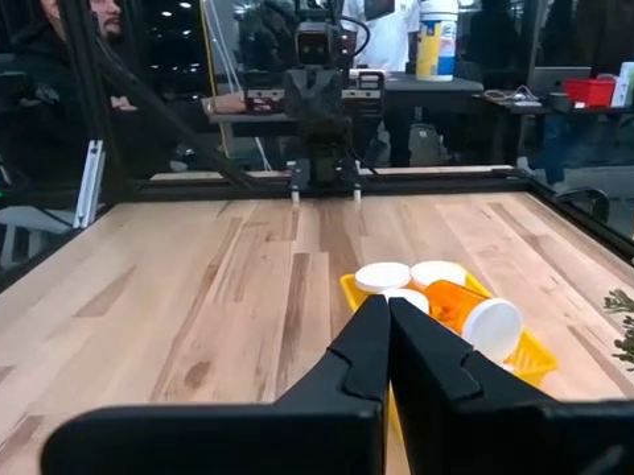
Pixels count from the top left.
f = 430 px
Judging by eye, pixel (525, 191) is 753 mm from the camera.
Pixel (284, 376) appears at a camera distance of 348 mm.
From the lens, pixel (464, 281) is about 341 mm away.
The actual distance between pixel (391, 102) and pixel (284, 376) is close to 1051 mm.
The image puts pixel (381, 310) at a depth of 95 mm.
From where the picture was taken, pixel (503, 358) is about 280 mm away.
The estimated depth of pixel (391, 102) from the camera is 1236 mm.
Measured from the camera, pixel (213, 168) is 787 mm away.
